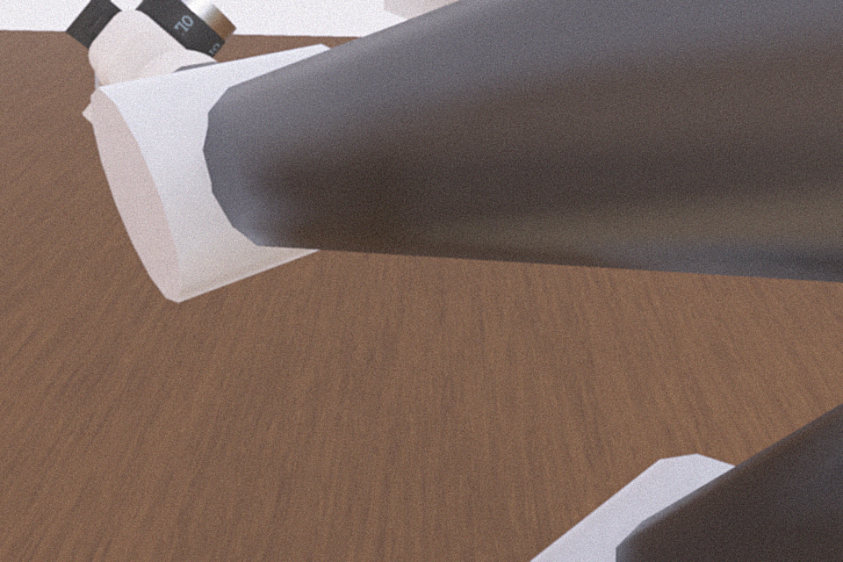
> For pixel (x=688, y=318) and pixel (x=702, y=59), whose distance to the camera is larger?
Pixel (x=688, y=318)
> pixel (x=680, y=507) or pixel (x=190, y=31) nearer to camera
Pixel (x=680, y=507)
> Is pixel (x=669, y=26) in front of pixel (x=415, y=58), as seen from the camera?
Yes
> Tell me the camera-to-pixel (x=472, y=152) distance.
16.2 centimetres
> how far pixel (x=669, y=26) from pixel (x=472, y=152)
5.5 centimetres
